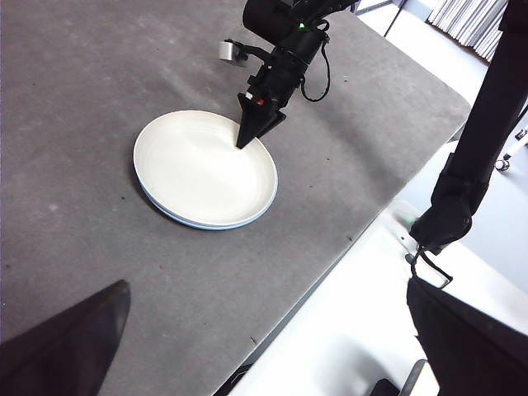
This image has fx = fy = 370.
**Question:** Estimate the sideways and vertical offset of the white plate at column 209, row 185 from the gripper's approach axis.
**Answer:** Shift 9 cm to the left and 10 cm down.

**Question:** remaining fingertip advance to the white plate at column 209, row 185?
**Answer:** 41 cm or so.

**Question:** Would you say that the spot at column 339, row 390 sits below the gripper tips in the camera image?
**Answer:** Yes.

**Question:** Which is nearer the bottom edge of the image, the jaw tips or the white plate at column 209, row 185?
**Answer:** The jaw tips are nearer the bottom of the image than the white plate at column 209, row 185.

